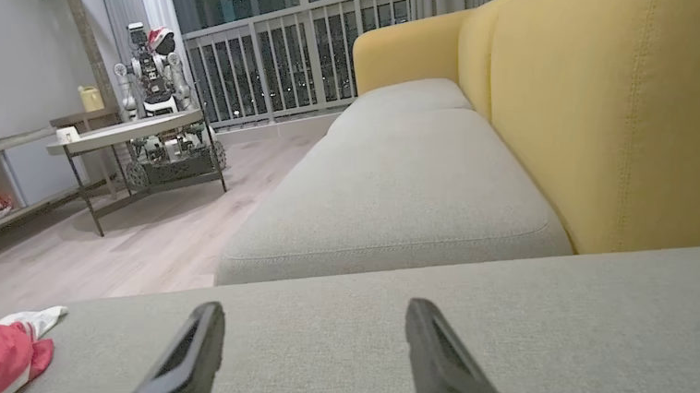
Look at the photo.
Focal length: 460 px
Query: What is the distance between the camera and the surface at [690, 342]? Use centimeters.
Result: Approx. 31.6cm
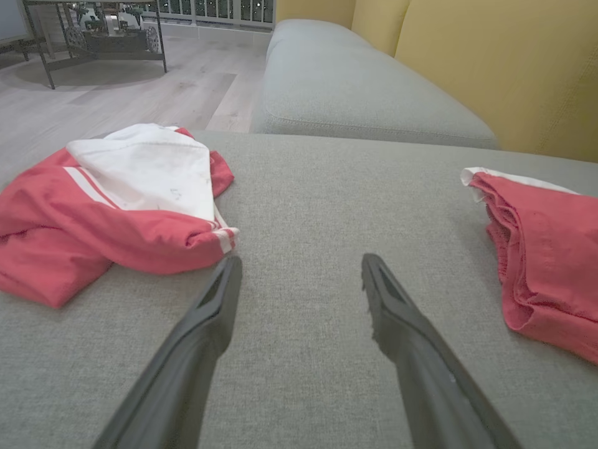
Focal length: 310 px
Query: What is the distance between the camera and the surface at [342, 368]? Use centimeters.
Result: Approx. 17.6cm
